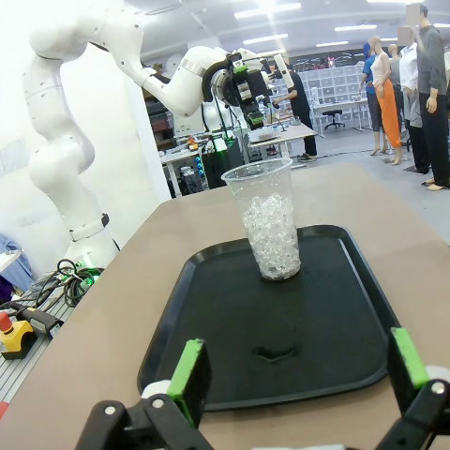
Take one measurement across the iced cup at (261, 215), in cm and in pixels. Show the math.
Physical span ≈ 14.7 cm
Edge pixels: (257, 162), (267, 278)
Span in pixels = √((267 - 257)² + (278 - 162)²) = 116 px
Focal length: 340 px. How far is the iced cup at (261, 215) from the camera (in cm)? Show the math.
Depth = focal length · physical span / span in pixels = 340 · 14.7 / 116 = 43.1 cm
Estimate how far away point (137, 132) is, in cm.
176.4
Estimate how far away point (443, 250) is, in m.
0.397
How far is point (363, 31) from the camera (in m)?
4.949
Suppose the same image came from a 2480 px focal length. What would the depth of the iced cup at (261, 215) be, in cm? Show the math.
Depth = focal length · physical span / span in pixels = 2480 · 14.7 / 116 = 314.3 cm
